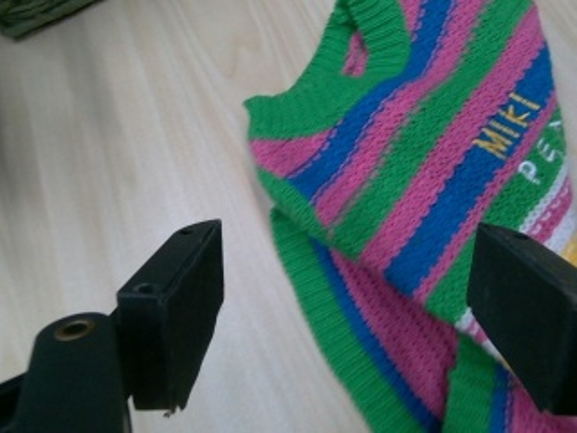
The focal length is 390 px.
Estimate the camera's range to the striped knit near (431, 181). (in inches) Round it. 7 in
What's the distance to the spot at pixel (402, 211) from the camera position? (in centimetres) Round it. 17 cm
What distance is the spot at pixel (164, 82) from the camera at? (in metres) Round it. 0.24 m
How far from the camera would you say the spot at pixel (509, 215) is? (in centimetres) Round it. 16 cm
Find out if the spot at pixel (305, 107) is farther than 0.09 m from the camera yes
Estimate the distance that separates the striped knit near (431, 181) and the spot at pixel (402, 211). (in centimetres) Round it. 2 cm
